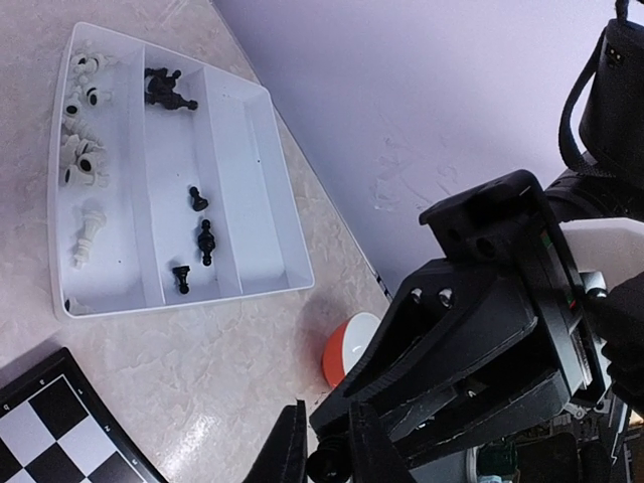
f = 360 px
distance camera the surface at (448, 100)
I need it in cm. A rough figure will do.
Roughly 48 cm from the viewpoint.
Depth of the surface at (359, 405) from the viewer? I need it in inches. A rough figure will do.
Its depth is about 3 in.
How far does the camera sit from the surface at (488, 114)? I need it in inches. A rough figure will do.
18 in, roughly.
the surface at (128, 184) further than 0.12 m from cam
yes
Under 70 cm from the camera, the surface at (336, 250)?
yes
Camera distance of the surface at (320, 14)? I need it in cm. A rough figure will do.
It's 48 cm away.
